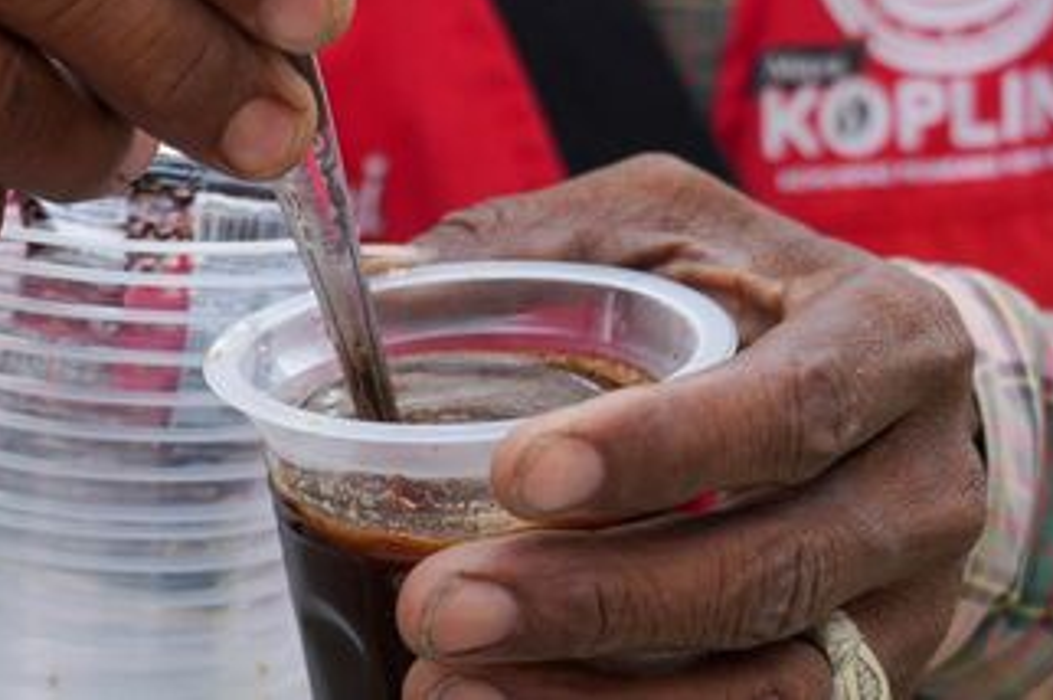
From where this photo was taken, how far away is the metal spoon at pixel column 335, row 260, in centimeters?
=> 55.4 cm
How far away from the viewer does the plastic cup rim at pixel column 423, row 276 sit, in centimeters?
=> 59.3 cm
